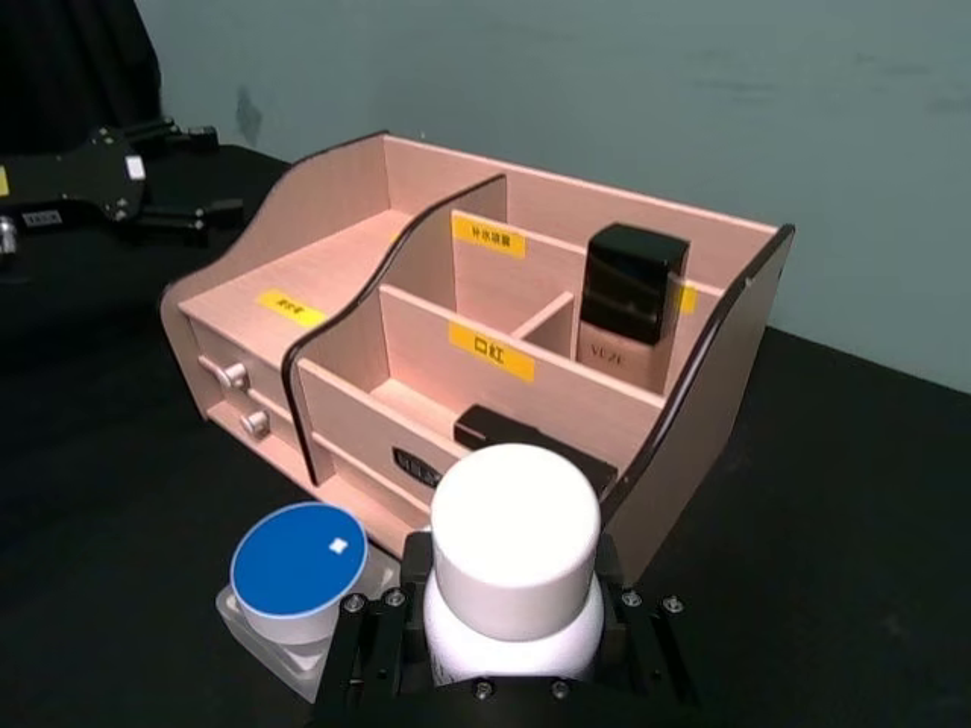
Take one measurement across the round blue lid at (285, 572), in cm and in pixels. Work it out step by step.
Physical size ≈ 5.1 cm
Edge pixels: (251, 608), (346, 512)
Apparent size = √((346 - 251)² + (608 - 512)²) = 135 px
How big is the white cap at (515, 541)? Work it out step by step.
Physical size ≈ 4.0 cm
Edge pixels: (515, 445), (515, 639)
Apparent size = 639 - 445 = 194 px
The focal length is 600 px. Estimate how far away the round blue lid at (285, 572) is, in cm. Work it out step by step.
Distance = focal length × physical size / apparent size = 600 × 5.1 / 135 = 22.7 cm
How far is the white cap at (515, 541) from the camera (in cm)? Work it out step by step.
Distance = focal length × physical size / apparent size = 600 × 4.0 / 194 = 12.4 cm
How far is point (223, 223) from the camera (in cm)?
37.7
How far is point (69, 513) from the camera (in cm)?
32.8
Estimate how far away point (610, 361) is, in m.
0.273
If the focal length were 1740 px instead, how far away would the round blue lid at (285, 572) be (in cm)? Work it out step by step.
Distance = focal length × physical size / apparent size = 1740 × 5.1 / 135 = 65.7 cm
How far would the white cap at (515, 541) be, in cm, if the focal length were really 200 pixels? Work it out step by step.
Distance = focal length × physical size / apparent size = 200 × 4.0 / 194 = 4.1 cm
